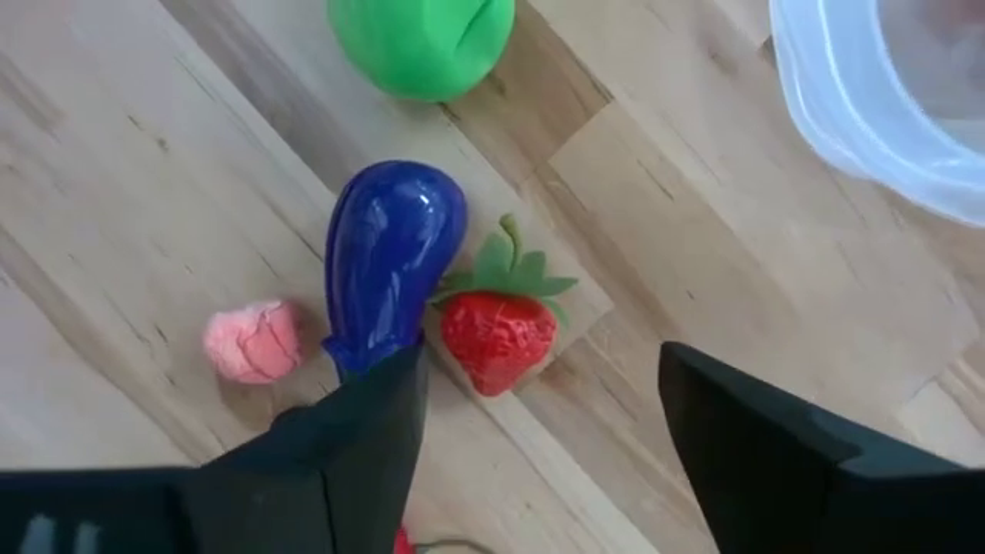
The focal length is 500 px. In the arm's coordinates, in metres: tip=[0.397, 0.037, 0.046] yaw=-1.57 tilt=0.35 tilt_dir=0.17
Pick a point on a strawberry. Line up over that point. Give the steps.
Strawberry: at (500, 313)
Where the gripper would land: (545, 342)
Gap right in the image ≈ -0.013 m
Gap up in the image ≈ 0.008 m
Image right, in the arm's axes = (cos(yaw), sin(yaw)) = (cos(-1.57), sin(-1.57)) = (0.001, -1.000)
Image up, in the arm's axes = (-sin(yaw), cos(yaw)) = (1.000, 0.001)
Move = gap right × image right + gap up × image up = -0.013 × (0.001, -1.000) + 0.008 × (1.000, 0.001) = (0.008, 0.013) m
Goal = tip + move = (0.397, 0.037) + (0.008, 0.013) = (0.405, 0.050) m
Length of the move = √(0.008² + 0.013²) = 0.015 m
Lined up already (within 0.02 m)? 0.015 < 0.02, so yes
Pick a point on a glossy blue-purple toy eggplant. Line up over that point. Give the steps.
Glossy blue-purple toy eggplant: at (397, 223)
Where the gripper would land: (545, 342)
Gap right in the image ≈ -0.041 m
Gap up in the image ≈ 0.033 m
Image right, in the arm's axes = (cos(yaw), sin(yaw)) = (cos(-1.57), sin(-1.57)) = (0.001, -1.000)
Image up, in the arm's axes = (-sin(yaw), cos(yaw)) = (1.000, 0.001)
Move = gap right × image right + gap up × image up = -0.041 × (0.001, -1.000) + 0.033 × (1.000, 0.001) = (0.033, 0.041) m
Goal = tip + move = (0.397, 0.037) + (0.033, 0.041) = (0.430, 0.078) m
Length of the move = √(0.033² + 0.041²) = 0.053 m
Lined up already (within 0.02 m)? 0.053 ≥ 0.02, so no
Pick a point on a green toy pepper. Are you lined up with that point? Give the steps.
Green toy pepper: at (425, 45)
Where the gripper would land: (545, 342)
Gap right in the image ≈ -0.031 m
Gap up in the image ≈ 0.077 m
Image right, in the arm's axes = (cos(yaw), sin(yaw)) = (cos(-1.57), sin(-1.57)) = (0.001, -1.000)
Image up, in the arm's axes = (-sin(yaw), cos(yaw)) = (1.000, 0.001)
Move = gap right × image right + gap up × image up = -0.031 × (0.001, -1.000) + 0.077 × (1.000, 0.001) = (0.077, 0.031) m
Goal = tip + move = (0.397, 0.037) + (0.077, 0.031) = (0.474, 0.068) m
Length of the move = √(0.077² + 0.031²) = 0.083 m
Lined up (within 0.02 m)? 0.083 ≥ 0.02, so no
